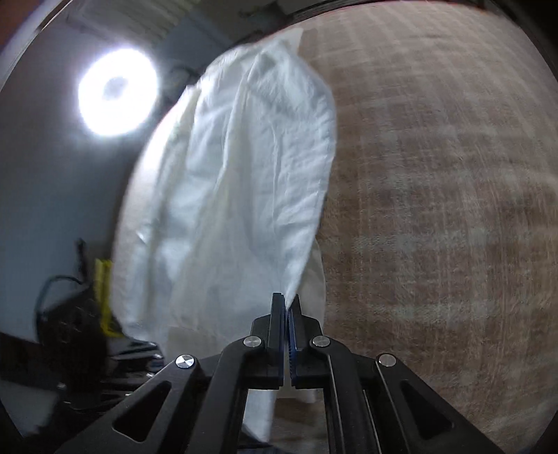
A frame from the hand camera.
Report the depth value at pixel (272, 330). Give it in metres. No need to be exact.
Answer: 0.08 metres or so.
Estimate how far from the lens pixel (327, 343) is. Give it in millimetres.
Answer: 72 millimetres or so.
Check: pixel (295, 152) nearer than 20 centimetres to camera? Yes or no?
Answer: yes
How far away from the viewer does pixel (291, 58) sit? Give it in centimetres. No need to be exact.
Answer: Roughly 17 centimetres.
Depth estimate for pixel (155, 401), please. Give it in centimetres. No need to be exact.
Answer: About 4 centimetres.
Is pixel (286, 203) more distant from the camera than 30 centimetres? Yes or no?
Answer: no
